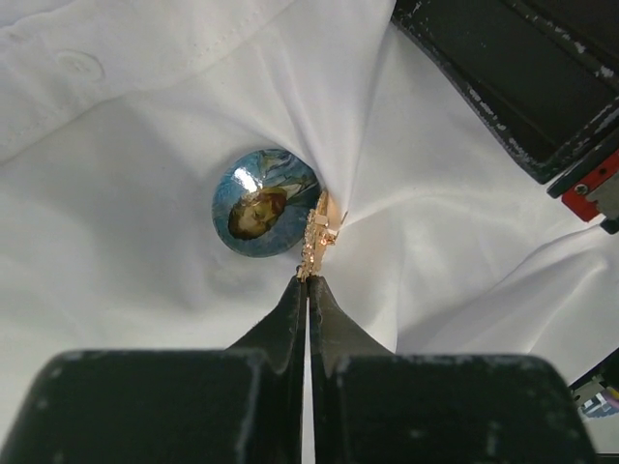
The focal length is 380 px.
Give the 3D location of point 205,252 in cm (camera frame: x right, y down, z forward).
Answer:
(-4.4, 0.7, 15.4)

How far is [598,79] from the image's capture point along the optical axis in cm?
8.3

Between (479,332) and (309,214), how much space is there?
11.5 cm

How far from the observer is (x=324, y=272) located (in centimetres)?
17.3

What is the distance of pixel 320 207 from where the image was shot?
0.502ft

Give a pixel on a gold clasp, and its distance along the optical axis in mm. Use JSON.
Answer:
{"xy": [318, 234], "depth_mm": 153}

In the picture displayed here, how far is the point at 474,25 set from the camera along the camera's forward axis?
0.106 meters

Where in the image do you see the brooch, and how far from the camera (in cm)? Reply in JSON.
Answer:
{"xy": [265, 202], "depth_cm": 14.9}

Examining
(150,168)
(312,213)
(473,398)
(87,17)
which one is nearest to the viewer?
(473,398)

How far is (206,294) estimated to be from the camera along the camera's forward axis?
0.163 meters

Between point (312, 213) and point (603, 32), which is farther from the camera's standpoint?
point (312, 213)

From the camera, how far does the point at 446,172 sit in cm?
16.5

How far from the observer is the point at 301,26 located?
0.124 metres

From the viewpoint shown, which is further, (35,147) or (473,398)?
(35,147)

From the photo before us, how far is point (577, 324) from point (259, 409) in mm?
261

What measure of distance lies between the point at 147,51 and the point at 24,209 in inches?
2.72

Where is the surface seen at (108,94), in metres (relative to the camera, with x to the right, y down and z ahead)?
(-0.065, -0.045, 0.119)

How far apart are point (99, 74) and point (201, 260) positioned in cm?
7.5

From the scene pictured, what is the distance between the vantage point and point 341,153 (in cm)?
14.4
